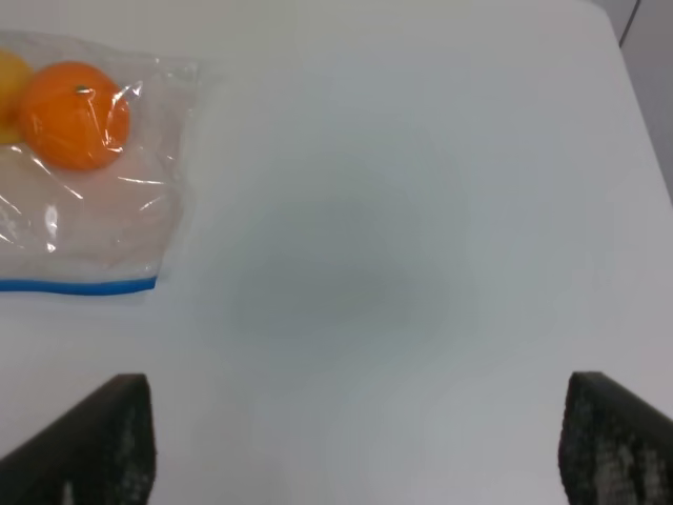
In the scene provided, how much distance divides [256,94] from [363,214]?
15.2 cm

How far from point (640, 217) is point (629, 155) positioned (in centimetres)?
6.2

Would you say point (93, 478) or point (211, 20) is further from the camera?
point (211, 20)

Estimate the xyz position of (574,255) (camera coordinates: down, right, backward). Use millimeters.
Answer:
(-1, 167, -444)

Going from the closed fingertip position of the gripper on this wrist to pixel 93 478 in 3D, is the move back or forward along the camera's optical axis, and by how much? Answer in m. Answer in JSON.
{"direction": "back", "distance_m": 0.025}

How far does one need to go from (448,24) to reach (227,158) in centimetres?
25.3

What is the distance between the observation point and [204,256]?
1.435ft

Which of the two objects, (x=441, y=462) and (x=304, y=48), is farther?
(x=304, y=48)

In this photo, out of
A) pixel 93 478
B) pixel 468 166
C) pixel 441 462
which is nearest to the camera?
pixel 93 478

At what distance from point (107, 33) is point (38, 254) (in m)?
0.235

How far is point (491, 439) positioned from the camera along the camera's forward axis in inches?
14.43

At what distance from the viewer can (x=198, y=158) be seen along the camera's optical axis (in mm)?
487

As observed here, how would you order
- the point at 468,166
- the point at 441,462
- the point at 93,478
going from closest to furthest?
the point at 93,478 < the point at 441,462 < the point at 468,166

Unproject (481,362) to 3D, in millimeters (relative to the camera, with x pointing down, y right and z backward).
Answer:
(66, 91, -394)

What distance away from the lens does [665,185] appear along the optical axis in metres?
0.486

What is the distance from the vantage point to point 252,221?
45.5cm

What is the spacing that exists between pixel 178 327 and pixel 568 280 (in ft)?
0.856

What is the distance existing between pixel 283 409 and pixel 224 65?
31.5 centimetres

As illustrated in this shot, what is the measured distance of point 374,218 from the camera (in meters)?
0.459

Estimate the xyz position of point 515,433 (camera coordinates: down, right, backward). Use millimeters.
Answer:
(102, 105, -368)

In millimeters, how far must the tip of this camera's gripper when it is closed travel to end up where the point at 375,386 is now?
269

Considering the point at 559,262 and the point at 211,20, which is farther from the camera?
the point at 211,20

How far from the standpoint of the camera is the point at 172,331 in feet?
1.326

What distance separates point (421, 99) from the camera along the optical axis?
0.532 m

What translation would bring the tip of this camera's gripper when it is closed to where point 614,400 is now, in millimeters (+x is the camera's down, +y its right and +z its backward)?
(-8, 40, 17)

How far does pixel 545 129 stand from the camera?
514 mm

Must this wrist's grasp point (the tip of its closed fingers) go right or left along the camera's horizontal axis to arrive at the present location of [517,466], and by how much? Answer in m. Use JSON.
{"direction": "right", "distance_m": 0.098}
